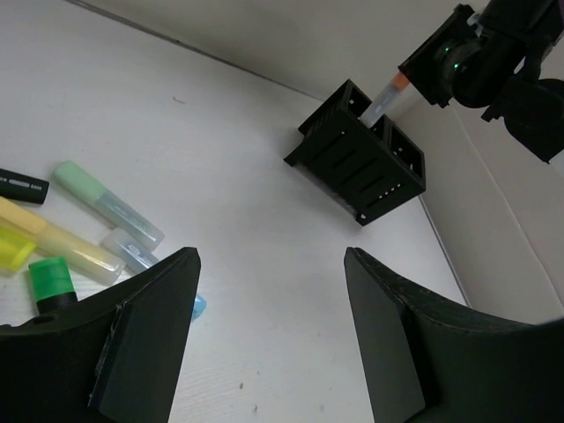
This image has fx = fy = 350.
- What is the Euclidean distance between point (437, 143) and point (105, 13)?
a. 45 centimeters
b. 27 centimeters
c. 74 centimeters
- c
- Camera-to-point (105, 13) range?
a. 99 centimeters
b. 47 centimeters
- b
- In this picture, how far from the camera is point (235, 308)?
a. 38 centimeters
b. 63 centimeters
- a
